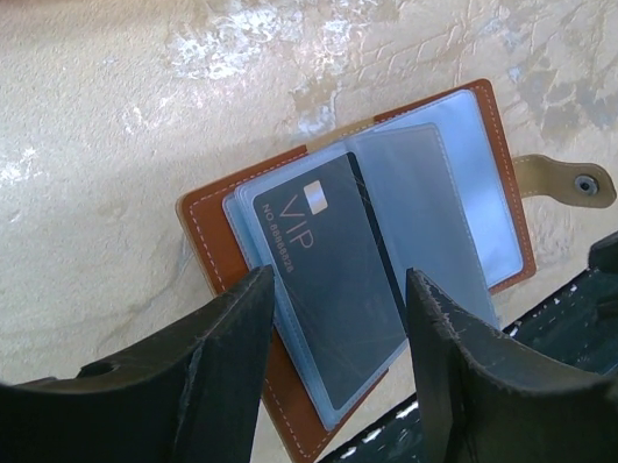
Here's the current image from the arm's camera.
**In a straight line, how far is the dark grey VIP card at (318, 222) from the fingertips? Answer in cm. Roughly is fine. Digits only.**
3

